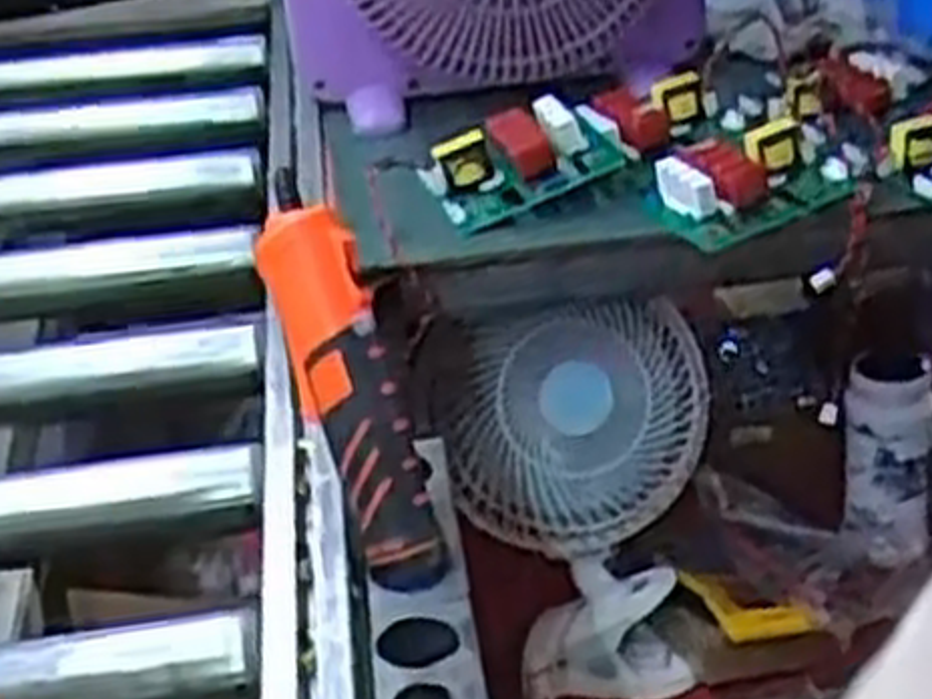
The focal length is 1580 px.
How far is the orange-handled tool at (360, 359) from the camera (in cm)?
77.7
